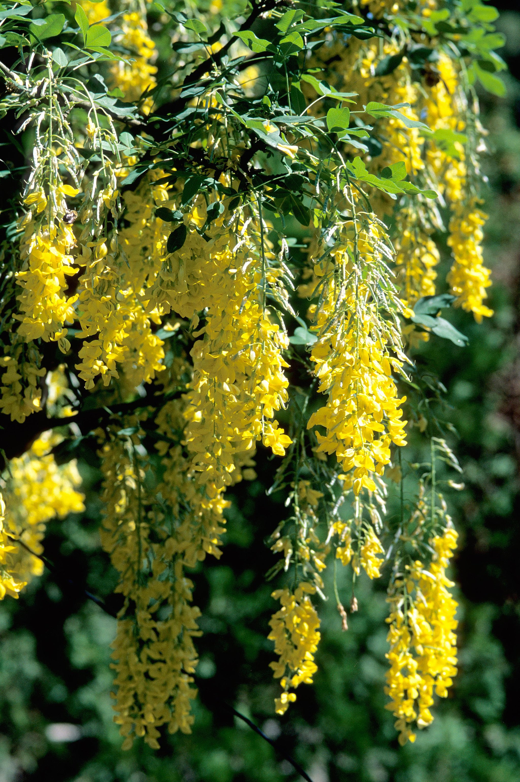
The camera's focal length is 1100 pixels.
Along the viewing direction, how far away is the drooping raceme of yellow flowers near 156,582, in millimeters? A rough figure will do. Tell me briefly.
Around 1079 mm.
Does the clump of yellow blossoms near 356,376 lie beyond 600 mm of the camera? Write 1 for yes and 0 for no.
1
Depth reading at the green leaf near 393,113, in millimeters? A rough figure will do. Answer in a sentence.
It's roughly 892 mm from the lens.
I need to know: is point 115,514 nearer the camera than point 270,376 is? Write 1 for yes and 0 for no.
0
How far off is point 405,220 from whoever took this picture, in millimeters? A rough figure will do. Answer in a sentence.
That's 1157 mm.
distance camera point 417,212
Measure in millimeters. A rough figure will do. Answer in a sentence.
The camera is 1150 mm from point 417,212.
Distance of the green leaf near 393,113 relative to the clump of yellow blossoms near 356,376, in millimeters? A rough figure will do. Tell me briefly.
Just about 234 mm.
